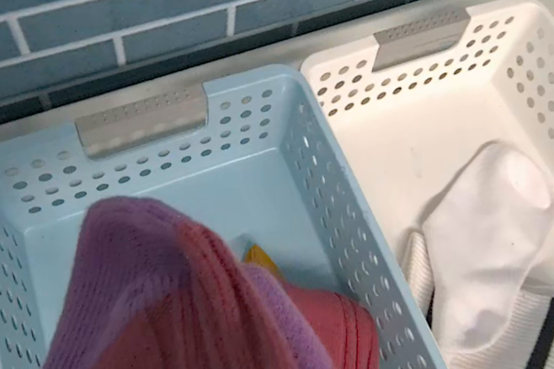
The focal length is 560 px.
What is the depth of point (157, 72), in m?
0.47
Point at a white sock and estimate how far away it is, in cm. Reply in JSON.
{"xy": [489, 221], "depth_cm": 42.2}
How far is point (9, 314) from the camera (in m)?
0.31
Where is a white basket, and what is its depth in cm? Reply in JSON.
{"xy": [483, 73], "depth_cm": 48.7}
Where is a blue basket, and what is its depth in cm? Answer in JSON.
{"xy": [253, 172], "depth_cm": 42.0}
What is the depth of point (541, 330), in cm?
35.6
